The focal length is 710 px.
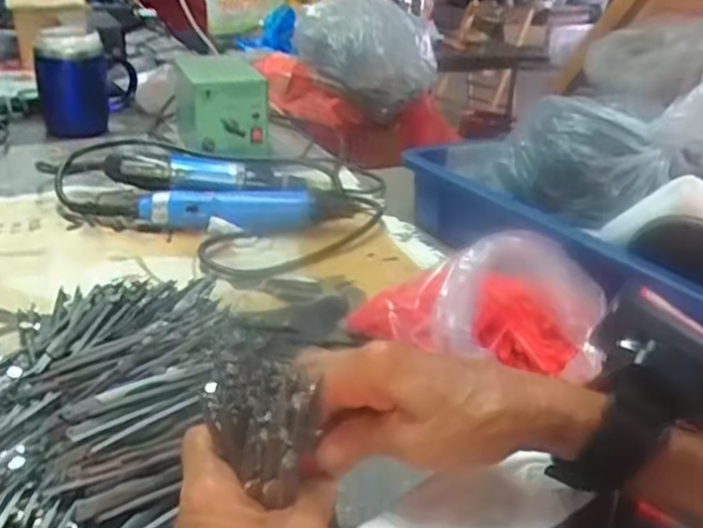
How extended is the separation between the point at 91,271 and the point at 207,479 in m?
0.35

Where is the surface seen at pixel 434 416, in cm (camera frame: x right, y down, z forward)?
(3.5, 6.5, 30.1)

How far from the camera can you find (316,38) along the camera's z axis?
1.02 meters

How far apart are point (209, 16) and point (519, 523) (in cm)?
108.0

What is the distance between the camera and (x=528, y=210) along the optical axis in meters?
0.61

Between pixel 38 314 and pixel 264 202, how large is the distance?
0.774ft

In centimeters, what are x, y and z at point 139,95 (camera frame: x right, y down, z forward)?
(-29.7, -23.5, 99.2)

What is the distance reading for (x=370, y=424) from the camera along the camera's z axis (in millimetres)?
321

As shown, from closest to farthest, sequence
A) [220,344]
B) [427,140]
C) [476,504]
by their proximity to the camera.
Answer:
1. [476,504]
2. [220,344]
3. [427,140]

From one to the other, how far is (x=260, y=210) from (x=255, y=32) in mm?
584

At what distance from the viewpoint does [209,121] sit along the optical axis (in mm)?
810

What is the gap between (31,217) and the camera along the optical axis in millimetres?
668

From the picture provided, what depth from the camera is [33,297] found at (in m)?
0.55

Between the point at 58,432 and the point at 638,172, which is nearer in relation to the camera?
the point at 58,432

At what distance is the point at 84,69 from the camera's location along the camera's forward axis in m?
0.86

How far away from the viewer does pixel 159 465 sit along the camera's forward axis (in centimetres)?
37.6

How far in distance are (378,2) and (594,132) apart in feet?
1.61

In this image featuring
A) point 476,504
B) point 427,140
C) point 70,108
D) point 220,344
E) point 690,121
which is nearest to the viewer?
point 476,504

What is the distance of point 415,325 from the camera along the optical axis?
0.47 m

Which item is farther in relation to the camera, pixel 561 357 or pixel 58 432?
pixel 561 357

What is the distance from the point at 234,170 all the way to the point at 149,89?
1.076 feet

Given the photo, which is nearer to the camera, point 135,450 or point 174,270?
point 135,450

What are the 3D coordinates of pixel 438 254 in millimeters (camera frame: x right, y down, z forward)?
(83, -9, 674)
